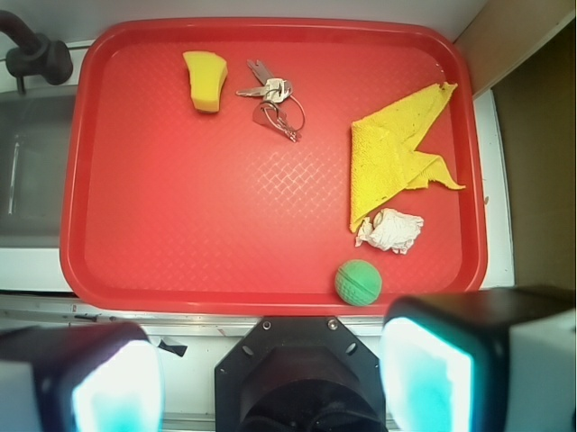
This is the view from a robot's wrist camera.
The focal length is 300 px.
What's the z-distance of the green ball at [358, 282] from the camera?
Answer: 24.4 centimetres
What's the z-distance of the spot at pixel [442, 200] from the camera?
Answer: 28.9 centimetres
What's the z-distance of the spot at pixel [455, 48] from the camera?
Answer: 29.5 centimetres
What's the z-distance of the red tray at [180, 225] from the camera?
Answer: 28.7 centimetres
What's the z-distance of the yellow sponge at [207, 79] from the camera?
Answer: 27.2 centimetres
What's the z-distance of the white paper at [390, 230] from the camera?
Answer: 26.1 centimetres
